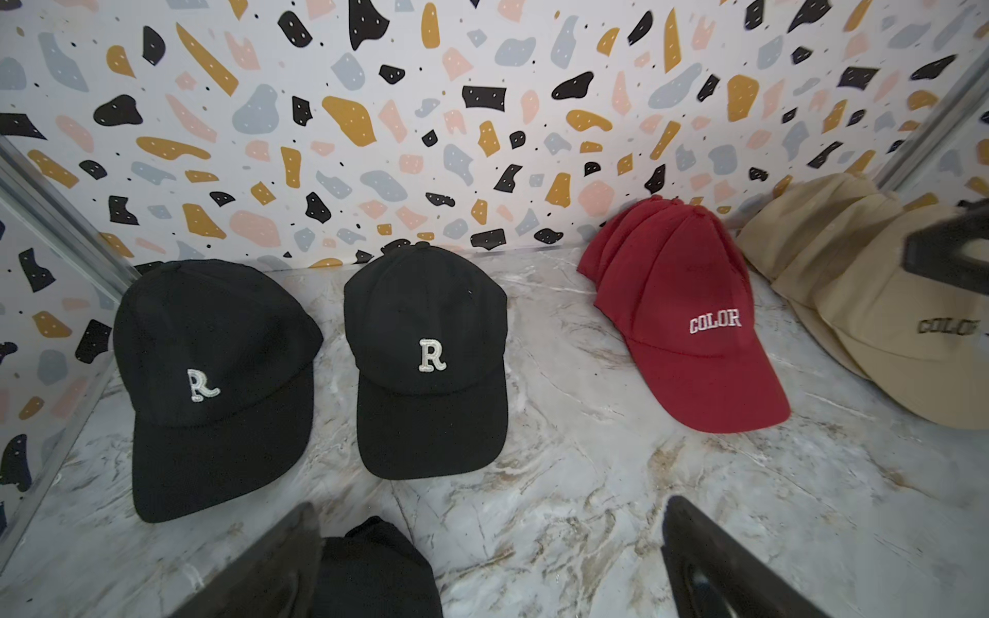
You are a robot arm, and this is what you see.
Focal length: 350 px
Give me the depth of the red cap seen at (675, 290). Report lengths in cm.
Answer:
Around 38.1 centimeters.
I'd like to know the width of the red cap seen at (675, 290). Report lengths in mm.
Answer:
Around 159 millimeters.
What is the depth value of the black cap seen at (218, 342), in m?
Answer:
Around 0.330 meters.
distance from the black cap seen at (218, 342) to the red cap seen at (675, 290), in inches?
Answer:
Around 18.5 inches.
